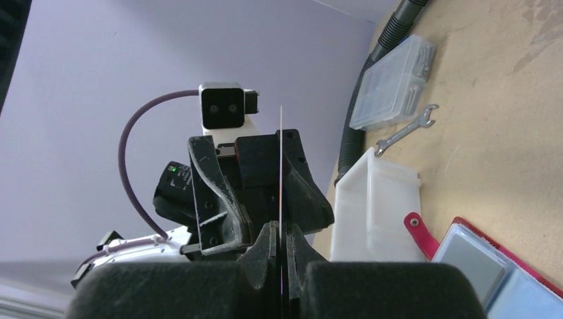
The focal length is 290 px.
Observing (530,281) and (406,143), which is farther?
(406,143)

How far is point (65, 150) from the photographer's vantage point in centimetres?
73.8

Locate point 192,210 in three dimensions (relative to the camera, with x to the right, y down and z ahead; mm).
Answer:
(-104, 53, 318)

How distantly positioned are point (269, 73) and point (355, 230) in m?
0.54

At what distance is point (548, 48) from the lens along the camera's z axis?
0.27 m

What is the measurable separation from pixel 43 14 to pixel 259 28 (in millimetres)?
552

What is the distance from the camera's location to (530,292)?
209 millimetres

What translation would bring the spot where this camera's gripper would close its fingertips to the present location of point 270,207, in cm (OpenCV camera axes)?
(-1.2, 0.4, 11.4)

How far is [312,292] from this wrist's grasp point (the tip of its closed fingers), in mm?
114

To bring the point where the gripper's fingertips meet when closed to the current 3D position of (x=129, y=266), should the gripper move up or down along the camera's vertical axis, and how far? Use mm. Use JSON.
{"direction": "up", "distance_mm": 24}

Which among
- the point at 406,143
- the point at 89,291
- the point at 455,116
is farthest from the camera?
the point at 406,143

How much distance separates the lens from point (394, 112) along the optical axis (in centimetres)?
46.2

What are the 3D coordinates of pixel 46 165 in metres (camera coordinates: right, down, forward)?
(-0.613, 0.006, 0.728)

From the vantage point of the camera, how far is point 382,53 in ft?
1.99

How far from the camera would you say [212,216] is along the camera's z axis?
23.3 cm

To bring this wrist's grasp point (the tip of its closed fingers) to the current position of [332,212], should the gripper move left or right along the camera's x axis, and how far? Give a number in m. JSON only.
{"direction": "right", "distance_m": 0.033}

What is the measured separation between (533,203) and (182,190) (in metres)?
0.33

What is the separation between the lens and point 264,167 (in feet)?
0.89

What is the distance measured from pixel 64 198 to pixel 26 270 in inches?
7.67

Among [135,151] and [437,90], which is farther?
[135,151]

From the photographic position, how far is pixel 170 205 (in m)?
0.32

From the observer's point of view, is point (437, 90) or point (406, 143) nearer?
point (437, 90)

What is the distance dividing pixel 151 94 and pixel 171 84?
61 millimetres

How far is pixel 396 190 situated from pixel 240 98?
227mm

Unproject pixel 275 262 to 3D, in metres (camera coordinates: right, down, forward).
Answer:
(-0.003, 0.030, 0.086)

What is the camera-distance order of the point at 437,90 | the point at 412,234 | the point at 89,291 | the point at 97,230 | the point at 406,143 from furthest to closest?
the point at 97,230, the point at 406,143, the point at 437,90, the point at 412,234, the point at 89,291

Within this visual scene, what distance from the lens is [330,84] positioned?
834 mm
